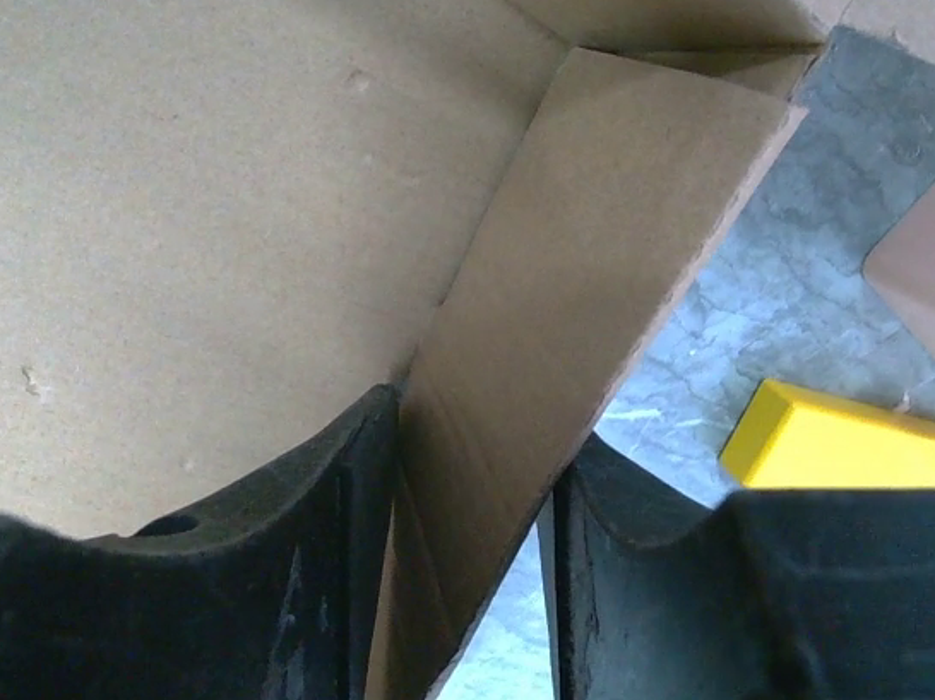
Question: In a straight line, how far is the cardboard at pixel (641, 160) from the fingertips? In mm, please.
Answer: about 70 mm

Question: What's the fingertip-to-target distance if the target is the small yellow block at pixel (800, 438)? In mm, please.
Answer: about 92 mm

